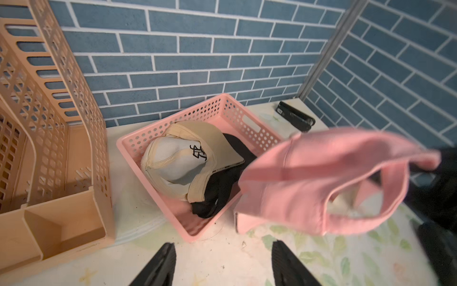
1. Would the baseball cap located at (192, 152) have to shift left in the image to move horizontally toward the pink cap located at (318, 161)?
no
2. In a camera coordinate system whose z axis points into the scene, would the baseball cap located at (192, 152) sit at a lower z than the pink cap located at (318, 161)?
no
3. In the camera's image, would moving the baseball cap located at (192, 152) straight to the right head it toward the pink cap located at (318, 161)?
yes
